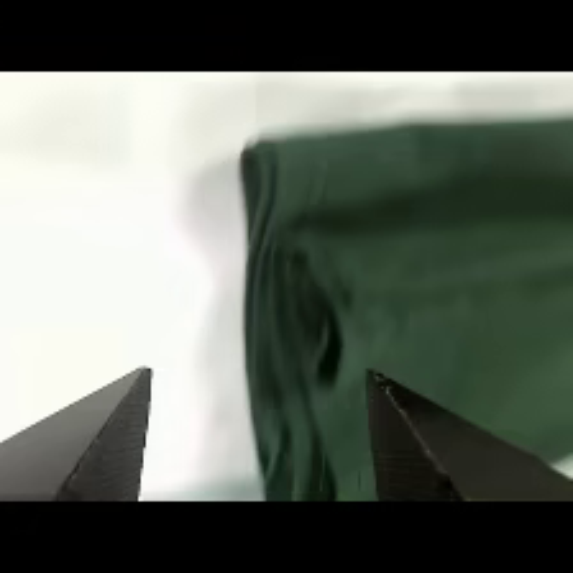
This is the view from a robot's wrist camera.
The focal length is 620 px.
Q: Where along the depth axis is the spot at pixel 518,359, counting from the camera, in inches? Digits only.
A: 11.3
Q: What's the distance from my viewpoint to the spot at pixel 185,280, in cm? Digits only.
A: 20.9
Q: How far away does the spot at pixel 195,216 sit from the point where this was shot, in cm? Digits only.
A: 20.3
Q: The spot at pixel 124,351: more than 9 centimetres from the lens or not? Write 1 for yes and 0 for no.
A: 1
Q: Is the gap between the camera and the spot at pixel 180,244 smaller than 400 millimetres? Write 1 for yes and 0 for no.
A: 1
